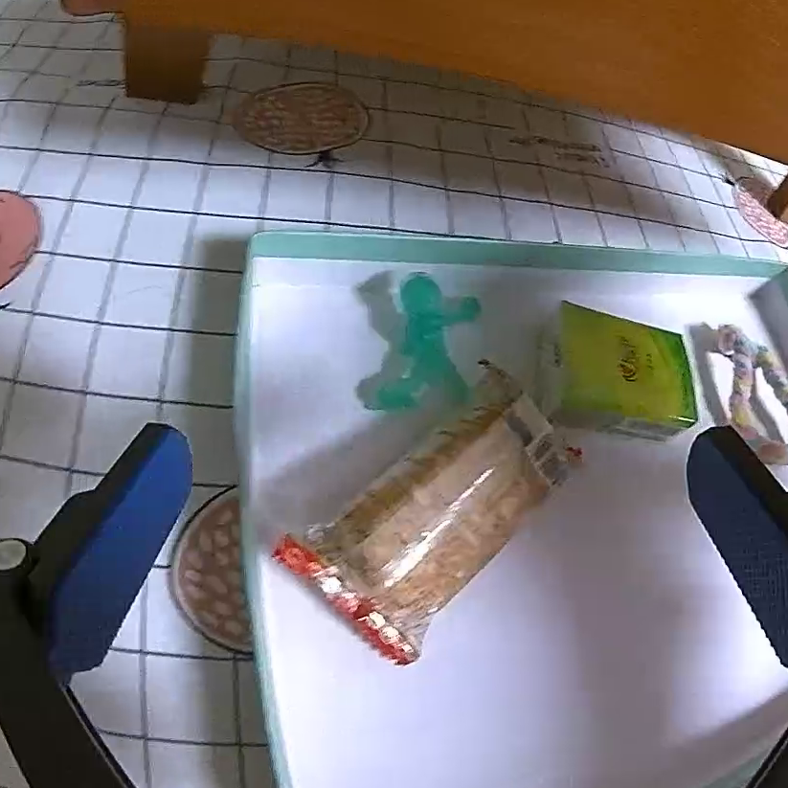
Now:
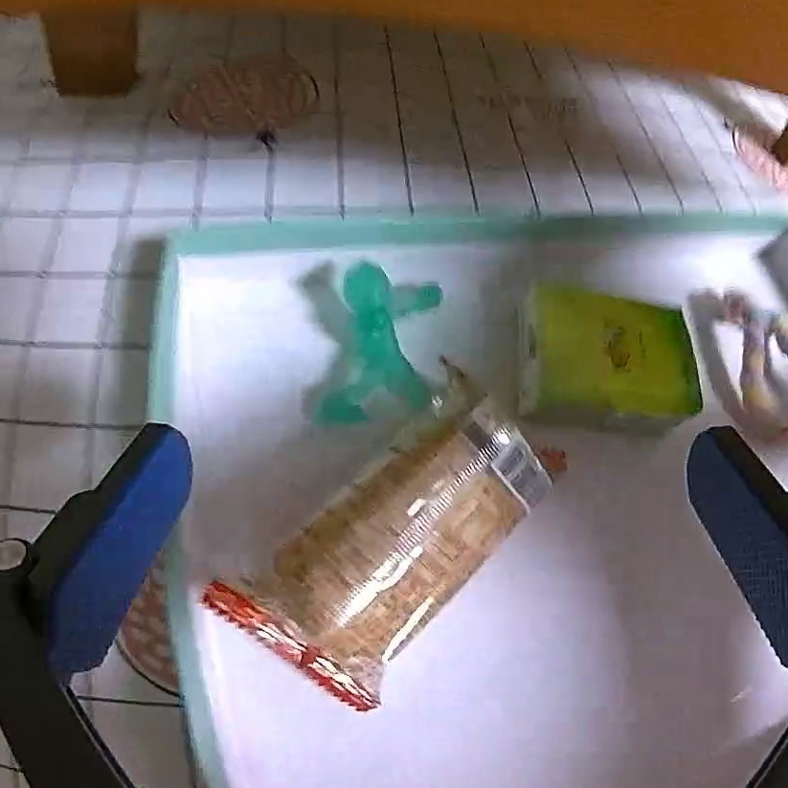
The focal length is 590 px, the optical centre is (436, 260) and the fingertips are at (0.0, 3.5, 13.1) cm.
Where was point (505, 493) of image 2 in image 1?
[535, 475]
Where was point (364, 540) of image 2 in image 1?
[420, 505]
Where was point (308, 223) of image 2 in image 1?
[364, 236]
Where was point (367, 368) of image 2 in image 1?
[417, 364]
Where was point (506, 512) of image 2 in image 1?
[535, 491]
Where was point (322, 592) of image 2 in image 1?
[383, 547]
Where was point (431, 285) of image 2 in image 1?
[471, 299]
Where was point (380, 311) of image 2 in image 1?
[433, 317]
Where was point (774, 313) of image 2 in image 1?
[761, 347]
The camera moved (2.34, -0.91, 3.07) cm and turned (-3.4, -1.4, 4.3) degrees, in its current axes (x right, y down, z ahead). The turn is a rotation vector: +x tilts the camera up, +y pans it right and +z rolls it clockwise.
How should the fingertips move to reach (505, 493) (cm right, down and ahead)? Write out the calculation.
Same point in image 1: (535, 475)
Lens distortion: small
With the camera's turn undone = (535, 475) rotated by (3.4, 1.4, -4.3) degrees = (562, 429)
Shift in y = 429 - 493 = -64 px
Pixels from centre = 429 - 260 = 169 px
Depth = (focal length × move down - pixels from centre × move ahead) / shift = (590 × (-0.91) - 169 × 3.07) / (-64) = (-536.9 - 518.83) / (-64) = -1055.73 / (-64) = 16.5 cm
Right of the camera ≈ 2.0 cm
Down from the camera ≈ 7.0 cm
Offset = (right, down, depth) - fingertips = (2.0, 7.0, 16.5) - (0.0, 3.5, 13.1) = (2.0, 3.5, 3.4) cm
If I closed now, would that point be between the fingertips? no
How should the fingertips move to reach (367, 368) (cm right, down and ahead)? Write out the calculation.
Same point in image 1: (417, 364)
Lens distortion: small
With the camera's turn undone = (417, 364) rotated by (3.4, 1.4, -4.3) degrees = (438, 329)
Shift in x = 438 - 367 = 71 px
Pixels from centre = 438 - 436 = 2 px
Depth = (focal length × move right - pixels from centre × move ahead) / shift = (590 × 2.34 - 2 × 3.07) / 71 = (1380.6 - 6.14) / 71 = 1374.46 / 71 = 19.4 cm
Right of the camera = (x - centre x) × depth / focal length = (367 - 436) × 19.4 / 590 = -2.3 cm
Down from the camera = (y - centre y) × depth / focal length = (368 - 260) × 19.4 / 590 = 3.6 cm
Offset = (right, down, depth) - fingertips = (-2.3, 3.6, 19.4) - (0.0, 3.5, 13.1) = (-2.3, 0.1, 6.3) cm
If I closed now, would that point be between the fingertips? no
